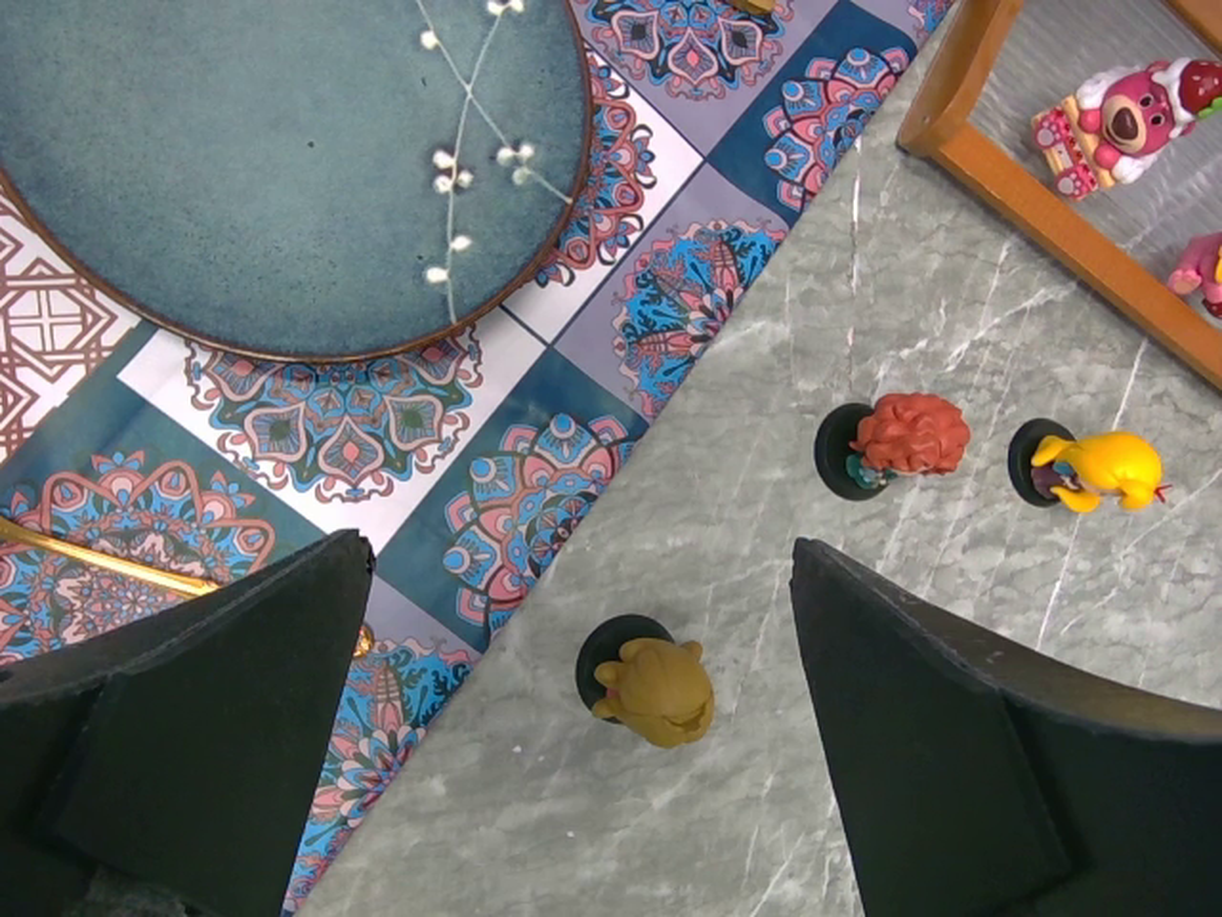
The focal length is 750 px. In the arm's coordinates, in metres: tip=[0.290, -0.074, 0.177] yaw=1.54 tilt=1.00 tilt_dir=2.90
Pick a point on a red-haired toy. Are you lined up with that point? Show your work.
Red-haired toy: at (913, 434)
Spot straight below the gripper: (473, 537)
Offset right in the picture: about 0.174 m
Offset up in the picture: about 0.043 m
Picture right, in the arm's axes = (cos(yaw), sin(yaw)) = (cos(1.54), sin(1.54)) = (0.031, 1.000)
Picture up, in the arm's axes = (-sin(yaw), cos(yaw)) = (-1.000, 0.031)
Move = offset right * picture right + offset up * picture up = 0.174 * (0.031, 1.000) + 0.043 * (-1.000, 0.031) = (-0.038, 0.175) m
Goal = tip + move = (0.290, -0.074) + (-0.038, 0.175) = (0.252, 0.101) m
Length of the move = sqrt((-0.038)^2 + 0.175^2) = 0.179 m
Lined up (within 0.02 m)? 0.179 >= 0.02, so no
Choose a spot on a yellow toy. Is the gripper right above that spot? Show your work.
Yellow toy: at (1062, 469)
Spot straight below the gripper: (473, 537)
Offset right in the picture: about 0.283 m
Offset up in the picture: about 0.035 m
Picture right, in the arm's axes = (cos(yaw), sin(yaw)) = (cos(1.54), sin(1.54)) = (0.031, 1.000)
Picture up, in the arm's axes = (-sin(yaw), cos(yaw)) = (-1.000, 0.031)
Move = offset right * picture right + offset up * picture up = 0.283 * (0.031, 1.000) + 0.035 * (-1.000, 0.031) = (-0.026, 0.284) m
Goal = tip + move = (0.290, -0.074) + (-0.026, 0.284) = (0.264, 0.210) m
Length of the move = sqrt((-0.026)^2 + 0.284^2) = 0.285 m
Lined up (within 0.02 m)? 0.285 >= 0.02, so no
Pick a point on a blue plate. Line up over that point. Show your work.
Blue plate: at (287, 180)
Spot straight below the gripper: (473, 537)
Offset right in the picture: about -0.075 m
Offset up in the picture: about 0.134 m
Picture right, in the arm's axes = (cos(yaw), sin(yaw)) = (cos(1.54), sin(1.54)) = (0.031, 1.000)
Picture up, in the arm's axes = (-sin(yaw), cos(yaw)) = (-1.000, 0.031)
Move = offset right * picture right + offset up * picture up = -0.075 * (0.031, 1.000) + 0.134 * (-1.000, 0.031) = (-0.136, -0.071) m
Goal = tip + move = (0.290, -0.074) + (-0.136, -0.071) = (0.154, -0.145) m
Length of the move = sqrt((-0.136)^2 + (-0.071)^2) = 0.153 m
Lined up already (within 0.02 m)? 0.153 >= 0.02, so no
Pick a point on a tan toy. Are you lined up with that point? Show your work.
Tan toy: at (642, 679)
Spot straight below the gripper: (473, 537)
Offset right in the picture: about 0.059 m
Offset up in the picture: about -0.052 m
Picture right, in the arm's axes = (cos(yaw), sin(yaw)) = (cos(1.54), sin(1.54)) = (0.031, 1.000)
Picture up, in the arm's axes = (-sin(yaw), cos(yaw)) = (-1.000, 0.031)
Move = offset right * picture right + offset up * picture up = 0.059 * (0.031, 1.000) + (-0.052) * (-1.000, 0.031) = (0.054, 0.057) m
Goal = tip + move = (0.290, -0.074) + (0.054, 0.057) = (0.344, -0.017) m
Length of the move = sqrt(0.054^2 + 0.057^2) = 0.079 m
Lined up (within 0.02 m)? 0.079 >= 0.02, so no
